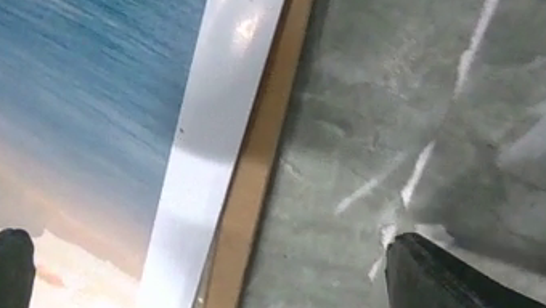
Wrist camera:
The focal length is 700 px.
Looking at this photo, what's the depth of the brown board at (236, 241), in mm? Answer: approx. 183 millimetres
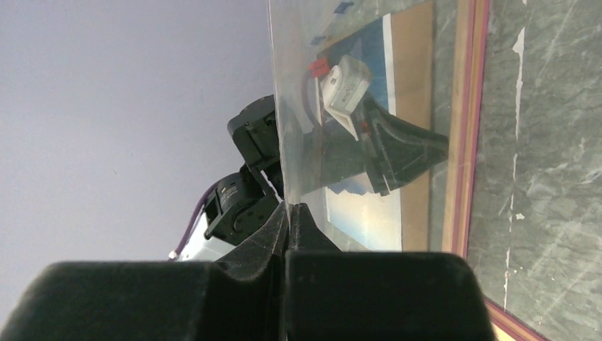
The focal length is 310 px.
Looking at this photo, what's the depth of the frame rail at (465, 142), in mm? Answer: approx. 345 millimetres
